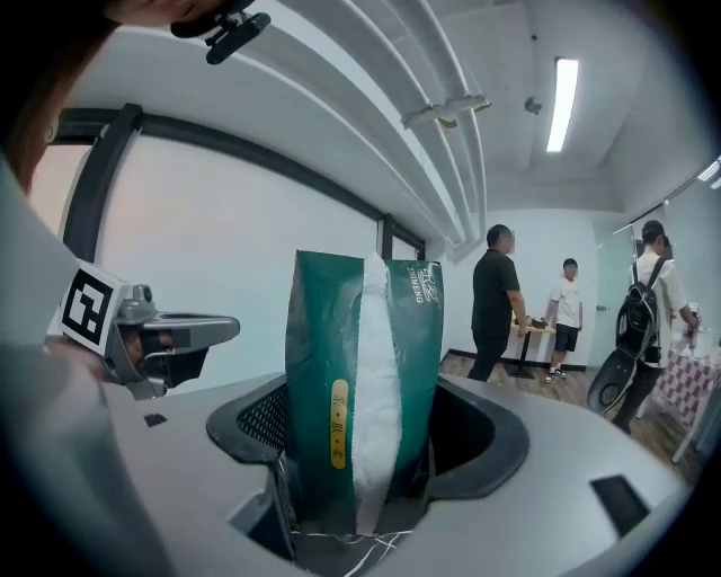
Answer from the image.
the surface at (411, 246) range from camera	189.6 centimeters
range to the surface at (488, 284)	117.1 centimeters
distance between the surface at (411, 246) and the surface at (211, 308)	188.0 centimeters
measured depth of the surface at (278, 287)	76.8 centimeters
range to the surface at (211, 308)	53.7 centimeters
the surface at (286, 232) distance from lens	78.1 centimeters
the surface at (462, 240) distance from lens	249.4 centimeters
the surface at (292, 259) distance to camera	81.7 centimeters
